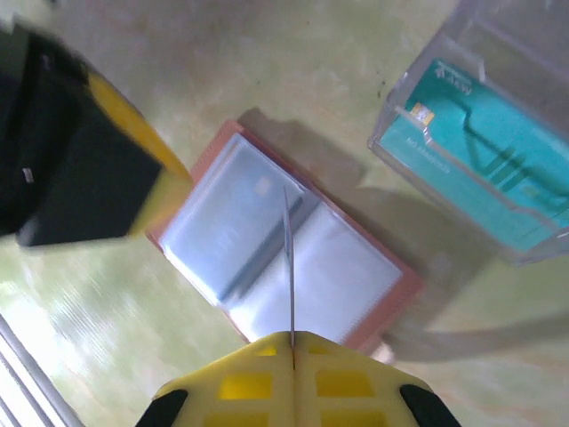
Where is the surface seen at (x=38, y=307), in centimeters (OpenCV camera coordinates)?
(-20.9, 7.8, 28.8)

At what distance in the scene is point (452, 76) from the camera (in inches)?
5.96

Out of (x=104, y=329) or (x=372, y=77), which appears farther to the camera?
(x=104, y=329)

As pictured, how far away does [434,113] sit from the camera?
165 millimetres

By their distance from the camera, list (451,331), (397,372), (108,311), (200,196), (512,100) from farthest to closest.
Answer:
(108,311), (200,196), (451,331), (512,100), (397,372)

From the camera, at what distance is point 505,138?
150 mm

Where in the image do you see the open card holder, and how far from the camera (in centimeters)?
[347, 267], 19.6 centimeters

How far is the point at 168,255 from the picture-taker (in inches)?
9.25

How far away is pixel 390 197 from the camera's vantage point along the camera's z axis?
0.663 ft

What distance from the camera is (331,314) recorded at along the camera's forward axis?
199 mm

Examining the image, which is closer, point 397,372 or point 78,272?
point 397,372

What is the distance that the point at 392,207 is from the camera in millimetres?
202

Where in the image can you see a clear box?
(511,44)

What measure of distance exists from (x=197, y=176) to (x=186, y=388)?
0.606 feet

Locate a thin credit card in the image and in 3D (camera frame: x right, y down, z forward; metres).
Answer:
(288, 258), at (0.001, 0.026, 0.207)

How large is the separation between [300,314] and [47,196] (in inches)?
5.58

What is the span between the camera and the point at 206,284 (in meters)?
0.223

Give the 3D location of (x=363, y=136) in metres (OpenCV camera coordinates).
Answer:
(0.046, -0.046, 0.207)

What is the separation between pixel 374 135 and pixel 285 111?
2.34 inches

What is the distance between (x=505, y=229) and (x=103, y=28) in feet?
1.024
